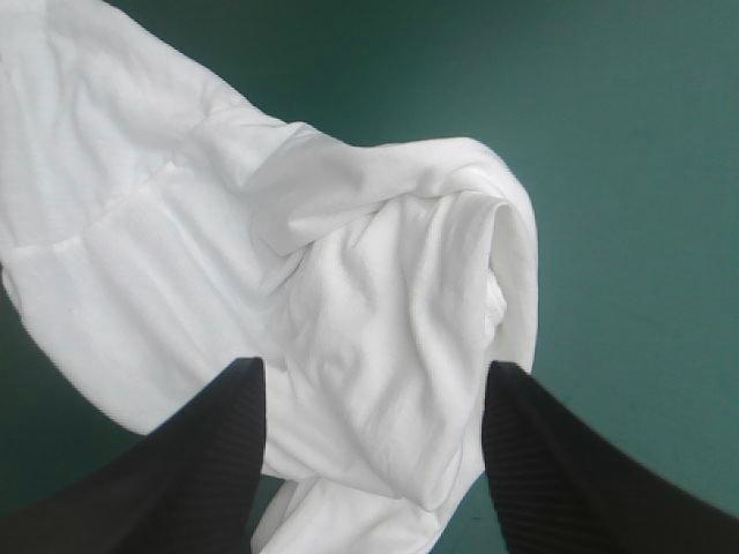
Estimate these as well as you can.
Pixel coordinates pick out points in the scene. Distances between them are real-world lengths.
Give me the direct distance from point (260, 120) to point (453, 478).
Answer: ~8.6 inches.
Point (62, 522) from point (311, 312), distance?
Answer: ~9.1 inches.
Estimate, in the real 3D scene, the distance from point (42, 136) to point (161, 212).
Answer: ~3.5 inches.
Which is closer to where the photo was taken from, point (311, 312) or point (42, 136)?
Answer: Point (311, 312).
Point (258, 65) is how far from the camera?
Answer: ~14.0 inches.
